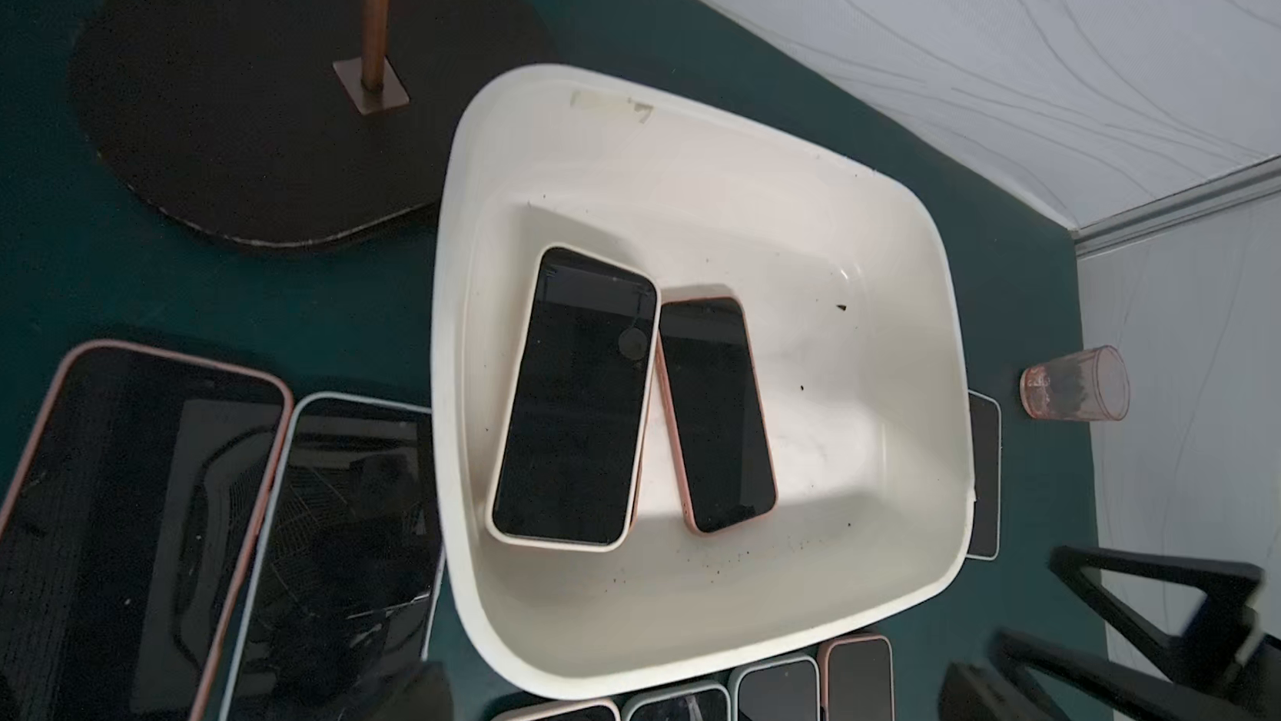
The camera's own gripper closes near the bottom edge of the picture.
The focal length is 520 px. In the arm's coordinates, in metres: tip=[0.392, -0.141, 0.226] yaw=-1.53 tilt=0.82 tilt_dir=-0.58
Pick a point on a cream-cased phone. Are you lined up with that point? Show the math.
Cream-cased phone: pixel (575, 396)
Going straight down, the gripper lands at: (487, 565)
Offset right in the image: about 0.033 m
Offset up in the image: about 0.083 m
Image right, in the arm's axes = (cos(yaw), sin(yaw)) = (cos(-1.53), sin(-1.53)) = (0.041, -0.999)
Image up, in the arm's axes = (-sin(yaw), cos(yaw)) = (0.999, 0.041)
Move = offset right * image right + offset up * image up = 0.033 * (0.041, -0.999) + 0.083 * (0.999, 0.041) = (0.084, -0.030) m
Target = tip + move = (0.392, -0.141) + (0.084, -0.030) = (0.476, -0.171) m
Length of the move = sqrt(0.084^2 + (-0.030)^2) = 0.089 m
Lined up (within 0.02 m)? 0.089 >= 0.02, so no
